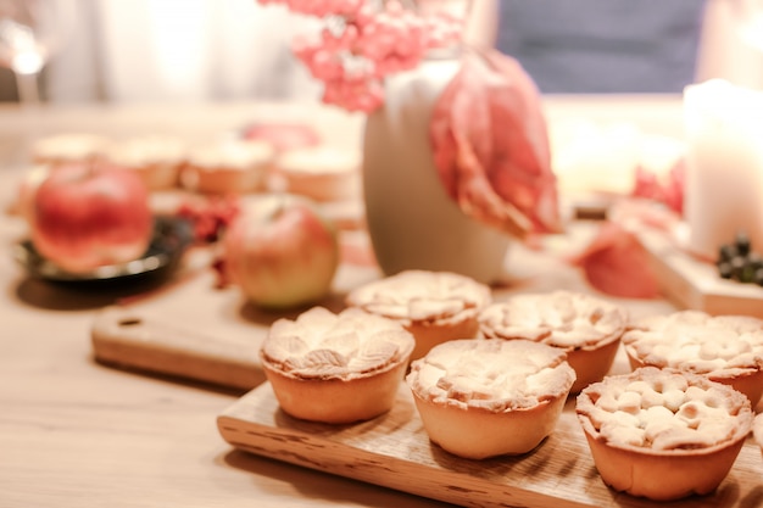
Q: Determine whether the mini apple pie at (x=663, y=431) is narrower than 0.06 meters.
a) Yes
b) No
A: b
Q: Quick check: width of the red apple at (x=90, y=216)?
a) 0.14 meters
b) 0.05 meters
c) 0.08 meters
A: c
